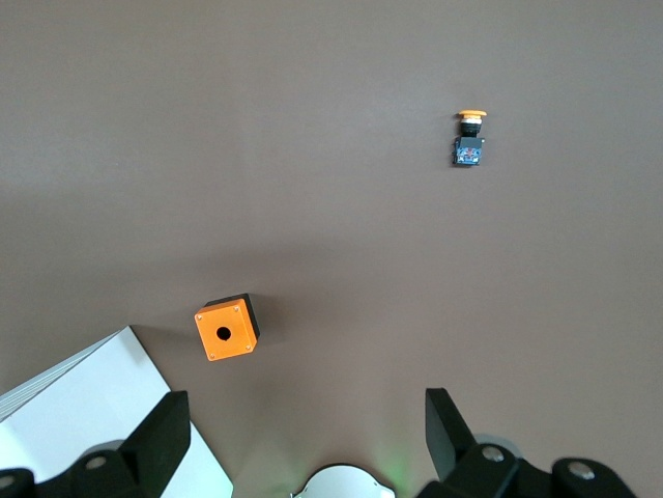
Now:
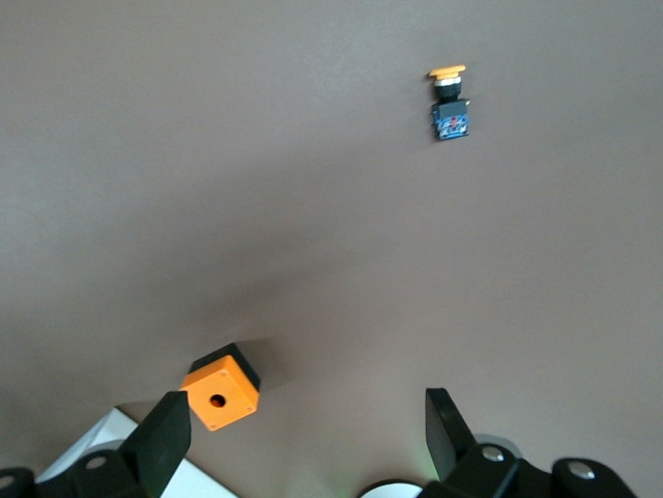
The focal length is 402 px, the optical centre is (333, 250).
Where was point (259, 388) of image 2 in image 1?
[258, 337]
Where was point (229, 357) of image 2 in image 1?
[242, 300]
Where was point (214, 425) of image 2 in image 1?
[214, 356]
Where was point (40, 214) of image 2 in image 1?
[130, 144]
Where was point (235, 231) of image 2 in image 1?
[277, 198]
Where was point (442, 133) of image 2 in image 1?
[459, 159]
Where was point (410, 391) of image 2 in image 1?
[387, 379]
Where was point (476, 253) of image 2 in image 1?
[465, 266]
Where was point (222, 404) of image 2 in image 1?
[226, 337]
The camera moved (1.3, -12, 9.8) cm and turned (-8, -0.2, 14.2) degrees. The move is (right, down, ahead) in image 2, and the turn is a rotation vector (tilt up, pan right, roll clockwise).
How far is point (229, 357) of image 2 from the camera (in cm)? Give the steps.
Match in image 1: (242, 300)
Lens distortion: small
Corrected for the turn = (242, 300) rotated by (8, 0.2, -14.2) degrees = (252, 264)
Disparity in y = 264 - 357 = -93 px
Pixels from centre = 264 - 250 = 14 px
Depth = (focal length · move down - pixels from centre · move ahead) / disparity = (402 · (-12) - 14 · 9.8) / (-93) = (-4824 - 137.2) / (-93) = -4961.2 / (-93) = 53.3 cm
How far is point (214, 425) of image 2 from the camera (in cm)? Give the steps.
Match in image 1: (214, 356)
Lens distortion: small
Corrected for the turn = (214, 356) rotated by (8, 0.2, -14.2) degrees = (241, 323)
Disparity in y = 323 - 425 = -102 px
Pixels from centre = 323 - 250 = 73 px
Depth = (focal length · move down - pixels from centre · move ahead) / disparity = (402 · (-12) - 73 · 9.8) / (-102) = (-4824 - 715.4) / (-102) = -5539.4 / (-102) = 54.3 cm
